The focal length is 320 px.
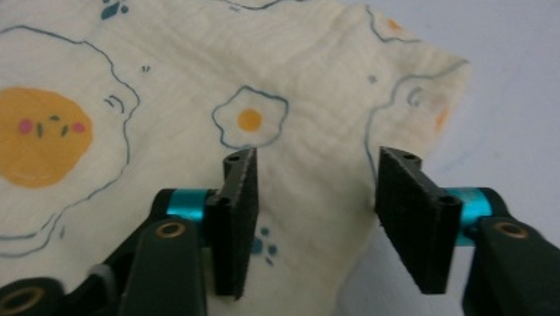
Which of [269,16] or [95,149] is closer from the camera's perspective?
[95,149]

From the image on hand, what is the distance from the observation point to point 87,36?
0.458ft

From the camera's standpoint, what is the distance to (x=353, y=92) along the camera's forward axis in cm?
11.8

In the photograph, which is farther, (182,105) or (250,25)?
(250,25)

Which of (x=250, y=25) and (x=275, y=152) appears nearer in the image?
(x=275, y=152)

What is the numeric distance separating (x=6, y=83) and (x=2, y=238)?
0.062 metres

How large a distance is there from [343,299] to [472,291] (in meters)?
0.040

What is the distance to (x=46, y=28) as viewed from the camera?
14.1cm

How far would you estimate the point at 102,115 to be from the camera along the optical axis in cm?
11.7

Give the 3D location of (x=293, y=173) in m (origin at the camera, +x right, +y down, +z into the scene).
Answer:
(0.004, 0.005, 0.102)

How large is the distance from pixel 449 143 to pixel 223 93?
8.9cm

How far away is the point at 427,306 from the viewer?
98 mm

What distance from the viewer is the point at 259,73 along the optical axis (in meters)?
0.123

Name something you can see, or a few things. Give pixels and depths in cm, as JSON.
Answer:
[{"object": "cloth", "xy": [155, 74], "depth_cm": 12.7}]

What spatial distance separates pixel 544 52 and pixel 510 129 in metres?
0.051

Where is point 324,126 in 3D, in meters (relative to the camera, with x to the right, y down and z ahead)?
(0.015, -0.011, 0.110)

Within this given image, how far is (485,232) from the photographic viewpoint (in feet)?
0.217

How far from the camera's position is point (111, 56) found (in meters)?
0.133
